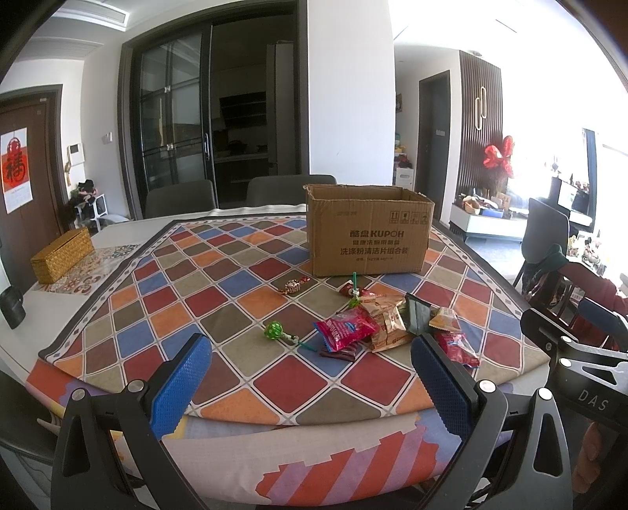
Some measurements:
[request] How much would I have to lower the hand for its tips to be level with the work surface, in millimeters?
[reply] 156 mm
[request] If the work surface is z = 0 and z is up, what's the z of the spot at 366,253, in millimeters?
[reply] 52 mm
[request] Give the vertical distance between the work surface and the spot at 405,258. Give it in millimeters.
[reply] 39 mm
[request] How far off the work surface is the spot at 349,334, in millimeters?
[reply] 28 mm
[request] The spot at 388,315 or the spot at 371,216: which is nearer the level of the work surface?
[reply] The spot at 388,315
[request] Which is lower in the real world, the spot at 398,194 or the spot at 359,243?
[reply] The spot at 359,243
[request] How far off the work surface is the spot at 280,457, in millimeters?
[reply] 0 mm
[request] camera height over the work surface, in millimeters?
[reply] 251 mm
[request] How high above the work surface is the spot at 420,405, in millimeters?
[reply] 0 mm
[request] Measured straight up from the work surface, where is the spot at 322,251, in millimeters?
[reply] 60 mm
